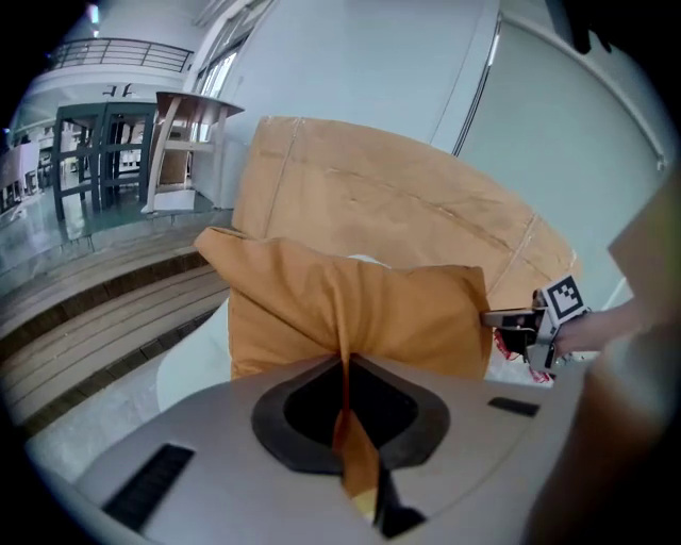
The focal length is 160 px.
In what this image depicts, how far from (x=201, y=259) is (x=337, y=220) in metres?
0.78

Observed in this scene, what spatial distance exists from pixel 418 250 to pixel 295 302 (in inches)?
26.20

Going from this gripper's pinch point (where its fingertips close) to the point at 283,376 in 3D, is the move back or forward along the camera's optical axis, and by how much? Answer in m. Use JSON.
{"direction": "back", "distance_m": 0.046}

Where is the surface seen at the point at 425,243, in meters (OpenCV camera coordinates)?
(0.348, -0.124, 0.632)

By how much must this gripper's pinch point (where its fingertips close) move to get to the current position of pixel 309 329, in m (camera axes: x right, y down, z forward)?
(-0.030, -0.016, -0.009)

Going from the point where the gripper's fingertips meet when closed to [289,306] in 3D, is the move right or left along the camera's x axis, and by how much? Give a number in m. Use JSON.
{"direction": "left", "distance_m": 0.044}

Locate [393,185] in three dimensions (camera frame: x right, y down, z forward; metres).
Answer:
(0.212, -0.368, 0.614)

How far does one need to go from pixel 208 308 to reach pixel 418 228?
982 millimetres

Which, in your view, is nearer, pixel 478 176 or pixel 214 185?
pixel 478 176

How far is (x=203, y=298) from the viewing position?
60.1 centimetres

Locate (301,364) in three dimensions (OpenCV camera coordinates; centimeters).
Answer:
(-2.3, 5.1, 8.0)

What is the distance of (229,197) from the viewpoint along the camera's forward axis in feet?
3.27

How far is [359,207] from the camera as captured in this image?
27.75 inches

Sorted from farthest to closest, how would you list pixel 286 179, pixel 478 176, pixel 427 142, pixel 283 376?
pixel 286 179 > pixel 427 142 > pixel 478 176 > pixel 283 376

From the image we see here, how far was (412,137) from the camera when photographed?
0.55 m

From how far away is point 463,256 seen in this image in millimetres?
576

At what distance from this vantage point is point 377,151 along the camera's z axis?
0.59 meters

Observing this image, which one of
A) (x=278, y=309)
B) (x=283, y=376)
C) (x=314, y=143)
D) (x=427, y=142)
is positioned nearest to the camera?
(x=283, y=376)

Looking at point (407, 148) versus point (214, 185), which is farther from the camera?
point (214, 185)

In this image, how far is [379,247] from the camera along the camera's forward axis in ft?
2.37

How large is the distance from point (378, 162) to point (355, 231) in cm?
32.8

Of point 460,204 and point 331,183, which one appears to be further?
point 331,183

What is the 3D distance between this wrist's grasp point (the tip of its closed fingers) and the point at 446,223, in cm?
66.8

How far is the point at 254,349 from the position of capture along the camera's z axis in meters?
0.10

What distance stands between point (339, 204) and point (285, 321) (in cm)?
72.9

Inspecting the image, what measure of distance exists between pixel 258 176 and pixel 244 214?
0.931ft

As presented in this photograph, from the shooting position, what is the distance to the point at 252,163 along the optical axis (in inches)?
33.36
